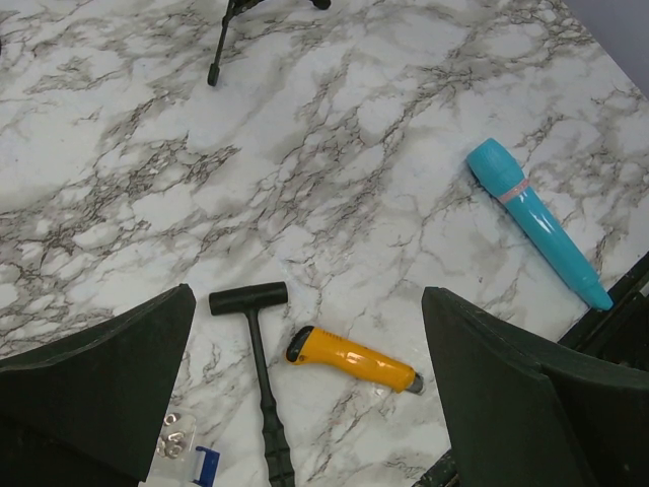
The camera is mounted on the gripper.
Depth-wise, which is further back, the point at (189, 321) or the point at (308, 360)? -> the point at (308, 360)
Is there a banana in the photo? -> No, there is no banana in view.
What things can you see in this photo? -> A black hammer, a yellow-orange utility knife, a turquoise microphone-shaped object, part of a clear container with a blue piece, black legs at the top edge, and dark gripper fingers are in view on a marble-patterned surface.
What's the depth to the point at (222, 360)? (Unit: centimetres) -> approx. 36.9 cm
In this image, is the point at (309, 88) over 80 cm away from the camera? Answer yes or no. -> no
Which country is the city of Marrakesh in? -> Morocco
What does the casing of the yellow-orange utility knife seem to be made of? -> Shiny plastic
distance from camera to the counter at (406, 151)? (Unit: centimetres) -> approx. 47.0 cm
